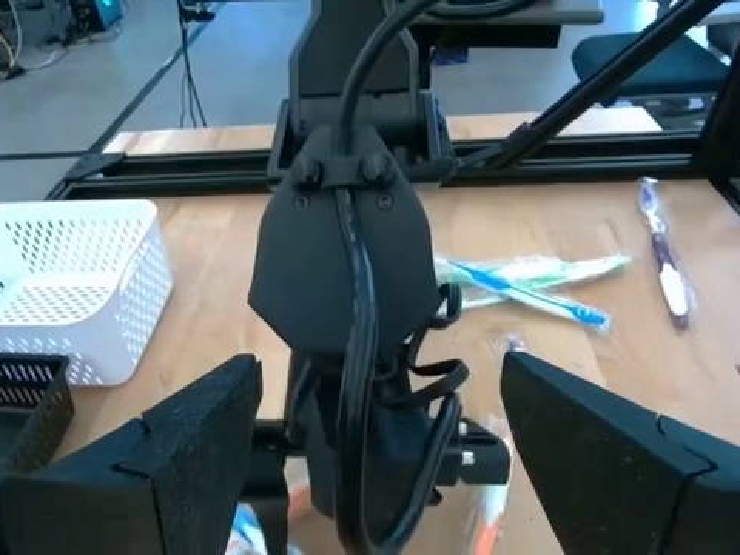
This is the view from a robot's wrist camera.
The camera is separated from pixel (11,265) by 45.6 centimetres.
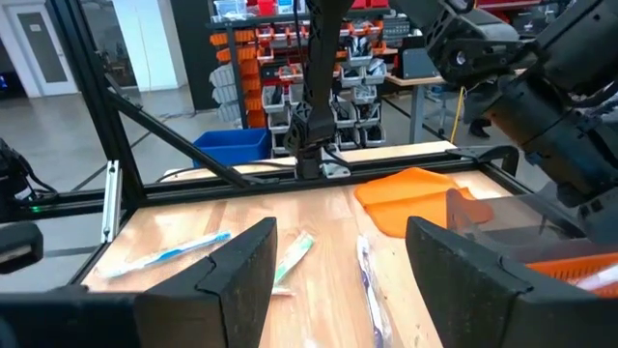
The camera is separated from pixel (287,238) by 50.7 centimetres.
